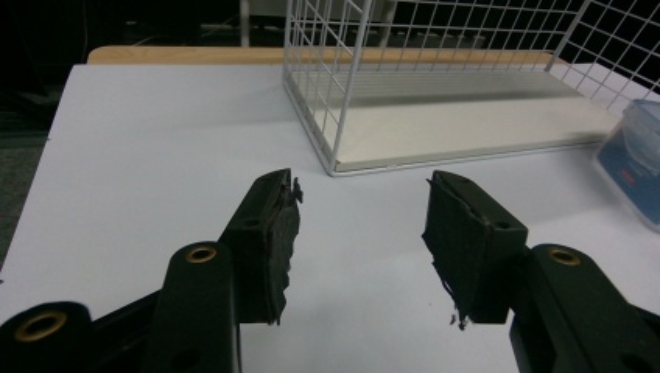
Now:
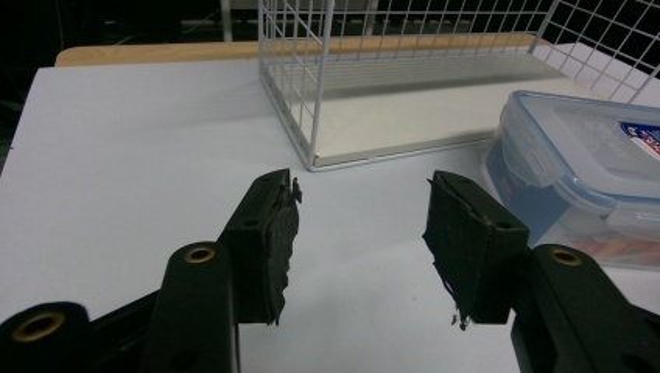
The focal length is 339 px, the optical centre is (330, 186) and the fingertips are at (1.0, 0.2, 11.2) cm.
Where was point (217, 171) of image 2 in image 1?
[239, 172]
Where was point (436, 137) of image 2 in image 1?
[455, 149]
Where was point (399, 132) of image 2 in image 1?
[418, 142]
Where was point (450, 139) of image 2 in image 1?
[468, 151]
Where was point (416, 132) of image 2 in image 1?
[435, 143]
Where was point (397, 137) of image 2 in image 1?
[417, 147]
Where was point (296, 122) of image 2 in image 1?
[319, 127]
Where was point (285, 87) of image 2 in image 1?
[309, 94]
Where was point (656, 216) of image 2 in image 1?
out of view
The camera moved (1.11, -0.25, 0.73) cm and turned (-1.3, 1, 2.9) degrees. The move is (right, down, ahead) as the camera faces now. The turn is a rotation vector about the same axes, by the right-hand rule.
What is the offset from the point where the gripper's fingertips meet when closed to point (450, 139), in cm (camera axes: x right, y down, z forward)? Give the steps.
In image 1: (468, 151)
Lens distortion: small
With the camera's turn undone = (468, 151) rotated by (1.3, -1, -2.9) degrees = (459, 137)
Parallax in x = 459 - 450 = 9 px, too small to triangulate
Estimated depth ≈ 30.9 cm
Right of the camera = (x - centre x) * depth / focal length = (450 - 330) * 30.9 / 339 = 10.9 cm
Down from the camera = (y - centre y) * depth / focal length = (139 - 186) * 30.9 / 339 = -4.3 cm
Offset = (right, down, depth) - fingertips = (10.9, -4.3, 30.9) - (1.0, 0.2, 11.2) = (9.9, -4.5, 19.7) cm
Between the fingers? no
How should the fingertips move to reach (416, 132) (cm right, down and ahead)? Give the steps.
In image 1: (435, 143)
Lens distortion: small
With the camera's turn undone = (435, 143) rotated by (1.3, -1, -2.9) degrees = (426, 130)
Parallax in x = 426 - 416 = 10 px
Pixels from centre = 426 - 330 = 96 px
Depth = (focal length * move right - pixels from centre * move ahead) / parallax = (339 * 1.11 - 96 * 0.73) / 10 = (376.29 - 70.08) / 10 = 306.21 / 10 = 30.6 cm
Right of the camera = (x - centre x) * depth / focal length = (416 - 330) * 30.6 / 339 = 7.8 cm
Down from the camera = (y - centre y) * depth / focal length = (132 - 186) * 30.6 / 339 = -4.9 cm
Offset = (right, down, depth) - fingertips = (7.8, -4.9, 30.6) - (1.0, 0.2, 11.2) = (6.8, -5.1, 19.4) cm
Between the fingers? no
